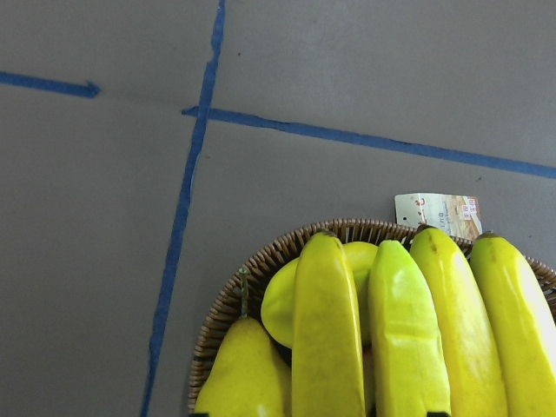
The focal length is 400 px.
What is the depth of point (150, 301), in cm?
31.2
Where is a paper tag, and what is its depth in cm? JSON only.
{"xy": [453, 213], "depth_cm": 33.5}
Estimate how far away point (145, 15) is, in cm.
34.6
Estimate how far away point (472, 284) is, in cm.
24.5
